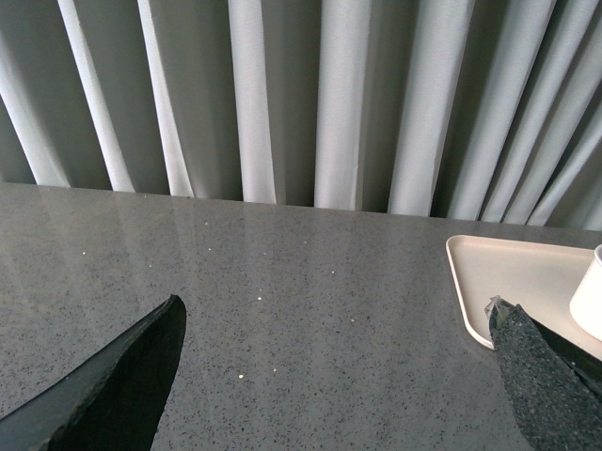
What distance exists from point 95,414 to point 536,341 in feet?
0.289

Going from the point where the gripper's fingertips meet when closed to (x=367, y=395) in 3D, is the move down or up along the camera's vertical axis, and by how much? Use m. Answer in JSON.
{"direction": "down", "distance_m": 0.133}

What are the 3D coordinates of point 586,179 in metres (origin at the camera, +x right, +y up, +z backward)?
(0.457, 0.082, -0.593)

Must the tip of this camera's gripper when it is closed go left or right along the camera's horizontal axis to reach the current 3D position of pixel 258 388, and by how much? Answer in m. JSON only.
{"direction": "left", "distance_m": 0.049}

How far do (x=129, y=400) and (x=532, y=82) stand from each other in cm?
61.0

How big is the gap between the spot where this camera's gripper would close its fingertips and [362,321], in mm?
347

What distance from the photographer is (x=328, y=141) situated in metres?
0.600

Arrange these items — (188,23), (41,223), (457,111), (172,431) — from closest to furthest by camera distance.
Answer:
(172,431), (188,23), (457,111), (41,223)

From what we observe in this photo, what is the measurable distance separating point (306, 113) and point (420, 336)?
0.389 metres

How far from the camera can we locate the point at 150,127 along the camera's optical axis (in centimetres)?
65.6

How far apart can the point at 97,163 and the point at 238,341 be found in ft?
1.694

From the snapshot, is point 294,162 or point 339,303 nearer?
point 339,303

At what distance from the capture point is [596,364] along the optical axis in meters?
0.073

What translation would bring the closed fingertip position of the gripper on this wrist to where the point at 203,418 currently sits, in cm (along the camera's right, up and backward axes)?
(-9.4, -14.4, -22.6)

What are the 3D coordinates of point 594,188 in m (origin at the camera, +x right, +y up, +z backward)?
(0.476, 0.069, -0.602)

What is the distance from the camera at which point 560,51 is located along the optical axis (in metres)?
0.472

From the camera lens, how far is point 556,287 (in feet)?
1.610

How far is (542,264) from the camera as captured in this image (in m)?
0.535

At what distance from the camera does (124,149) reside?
2.127ft

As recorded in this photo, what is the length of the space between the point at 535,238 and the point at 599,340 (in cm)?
22.4

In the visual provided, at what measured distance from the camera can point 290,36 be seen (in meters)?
0.534

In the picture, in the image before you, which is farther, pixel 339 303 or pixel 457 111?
pixel 457 111

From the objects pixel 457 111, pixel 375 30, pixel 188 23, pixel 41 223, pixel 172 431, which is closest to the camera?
pixel 172 431

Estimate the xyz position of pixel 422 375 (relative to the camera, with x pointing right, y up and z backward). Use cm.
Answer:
(12.2, -14.3, -37.1)

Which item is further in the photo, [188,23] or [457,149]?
[457,149]

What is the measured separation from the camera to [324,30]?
51.1 cm

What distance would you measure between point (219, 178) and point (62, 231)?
27.1cm
